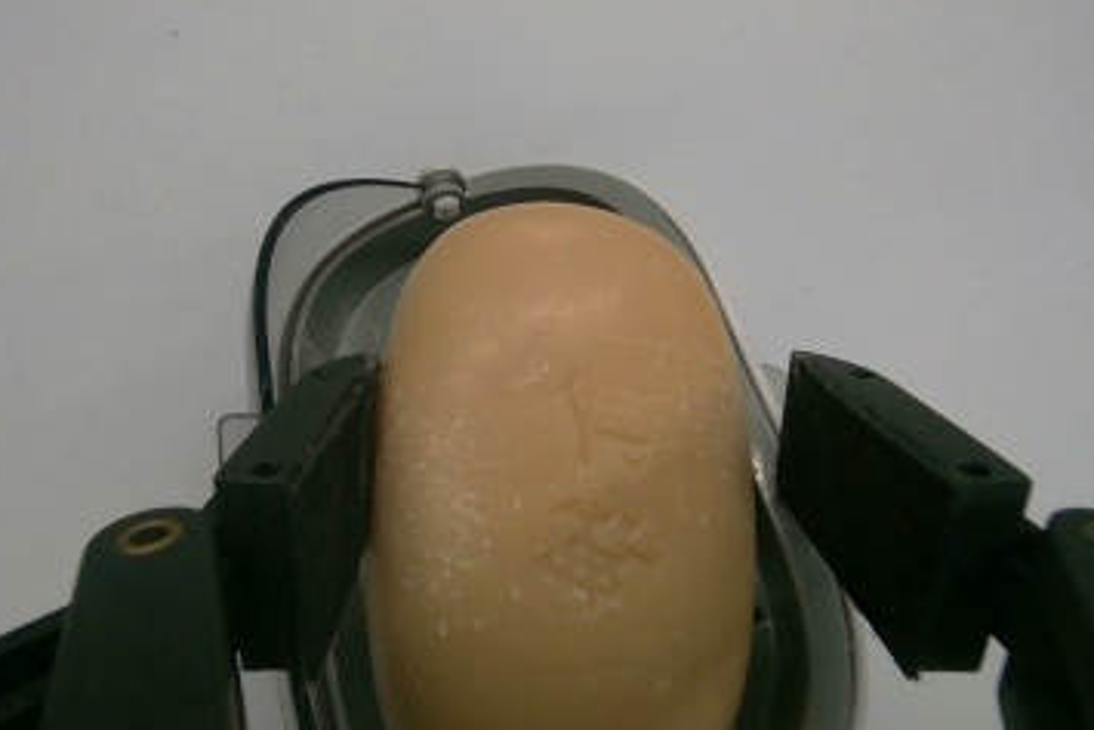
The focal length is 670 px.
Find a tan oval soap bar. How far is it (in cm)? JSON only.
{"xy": [559, 586], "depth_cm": 7.5}
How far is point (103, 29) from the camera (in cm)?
21.8
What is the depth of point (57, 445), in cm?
15.6
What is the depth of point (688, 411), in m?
0.082
